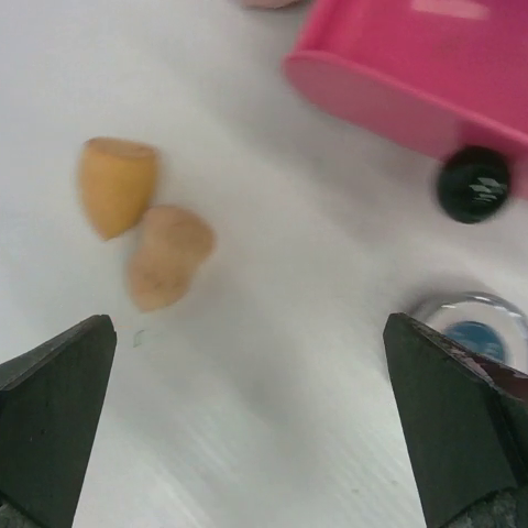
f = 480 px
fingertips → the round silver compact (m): 0.137
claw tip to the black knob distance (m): 0.100
